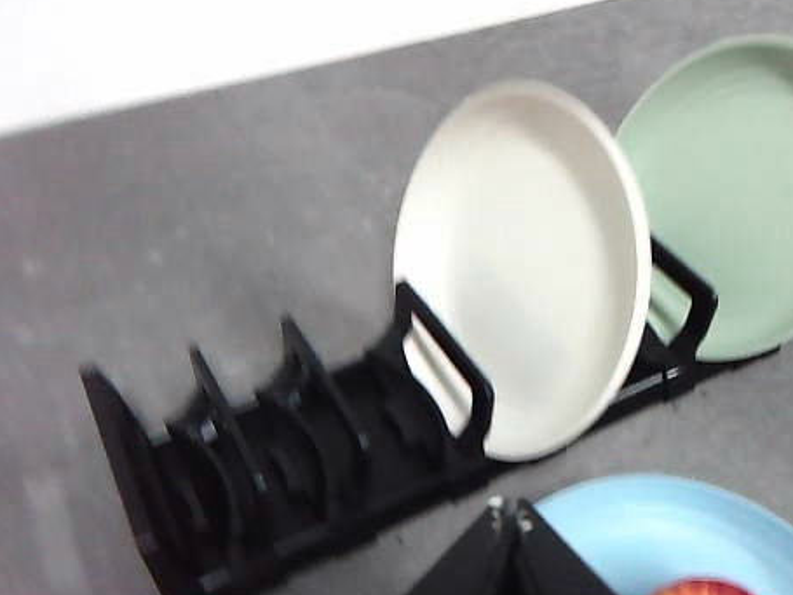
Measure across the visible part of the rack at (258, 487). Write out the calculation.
Actual size ≈ 17.8 cm
Opposite edges: (124, 502), (486, 381)
Apparent size = √((486 − 124)² + (502 − 381)²) = 382 px
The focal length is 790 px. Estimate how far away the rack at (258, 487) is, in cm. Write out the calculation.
Distance = focal length × actual size / apparent size = 790 × 17.8 / 382 = 36.8 cm
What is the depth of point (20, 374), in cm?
49.6
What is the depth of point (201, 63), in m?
0.744
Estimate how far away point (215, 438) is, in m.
0.443
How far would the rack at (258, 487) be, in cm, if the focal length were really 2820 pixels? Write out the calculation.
Distance = focal length × actual size / apparent size = 2820 × 17.8 / 382 = 131.4 cm
